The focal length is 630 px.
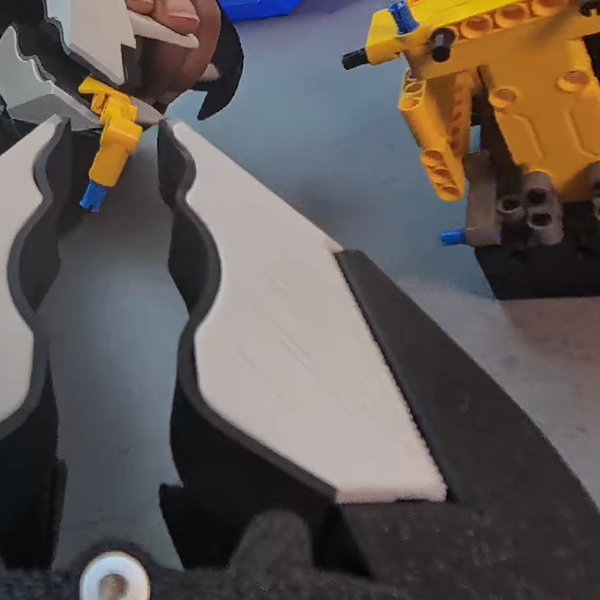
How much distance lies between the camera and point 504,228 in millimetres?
222

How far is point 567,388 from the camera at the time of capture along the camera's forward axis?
8.31 inches

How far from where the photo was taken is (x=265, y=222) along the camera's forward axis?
0.10m

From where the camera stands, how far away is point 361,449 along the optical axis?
0.247ft

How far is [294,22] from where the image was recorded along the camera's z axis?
0.43m

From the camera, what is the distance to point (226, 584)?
5.8cm

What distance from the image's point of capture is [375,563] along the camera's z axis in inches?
2.62

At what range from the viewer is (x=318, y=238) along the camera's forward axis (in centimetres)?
10.2
